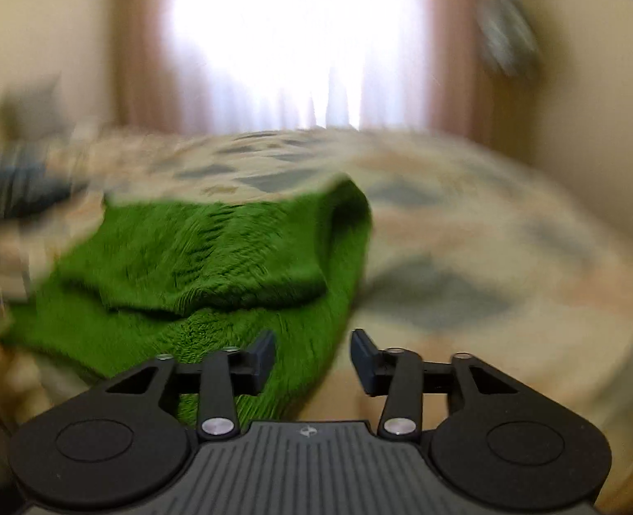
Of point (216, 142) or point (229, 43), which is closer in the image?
point (216, 142)

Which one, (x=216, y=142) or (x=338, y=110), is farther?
(x=338, y=110)

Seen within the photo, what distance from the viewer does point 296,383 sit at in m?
0.169

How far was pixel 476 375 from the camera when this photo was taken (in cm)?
7.8

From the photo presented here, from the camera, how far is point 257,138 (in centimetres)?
118.2

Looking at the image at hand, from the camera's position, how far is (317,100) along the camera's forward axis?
1.774 metres

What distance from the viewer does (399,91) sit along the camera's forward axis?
1684 millimetres

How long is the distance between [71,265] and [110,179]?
0.672 m

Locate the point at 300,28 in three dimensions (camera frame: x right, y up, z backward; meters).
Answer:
(-0.093, 1.461, -1.548)

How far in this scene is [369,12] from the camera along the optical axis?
1.451 metres

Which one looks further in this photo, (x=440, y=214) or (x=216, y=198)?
(x=216, y=198)

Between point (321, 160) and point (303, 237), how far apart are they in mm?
439

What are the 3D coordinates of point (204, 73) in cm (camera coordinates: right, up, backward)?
(-75.2, 126.1, -172.0)

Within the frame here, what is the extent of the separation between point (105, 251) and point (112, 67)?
92.42 inches

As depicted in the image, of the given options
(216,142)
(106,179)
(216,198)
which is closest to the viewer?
(216,198)

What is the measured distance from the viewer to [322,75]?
169.2 cm

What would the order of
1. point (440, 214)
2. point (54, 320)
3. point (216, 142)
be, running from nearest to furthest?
point (54, 320) → point (440, 214) → point (216, 142)

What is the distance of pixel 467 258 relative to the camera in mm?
303

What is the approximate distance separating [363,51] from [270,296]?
1.920m

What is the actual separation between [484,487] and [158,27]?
255.2 centimetres

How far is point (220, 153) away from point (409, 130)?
0.859m

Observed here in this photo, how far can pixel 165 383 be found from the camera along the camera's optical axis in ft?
0.226

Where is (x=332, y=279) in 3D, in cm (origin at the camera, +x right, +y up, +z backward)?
(1.4, -1.9, -26.3)
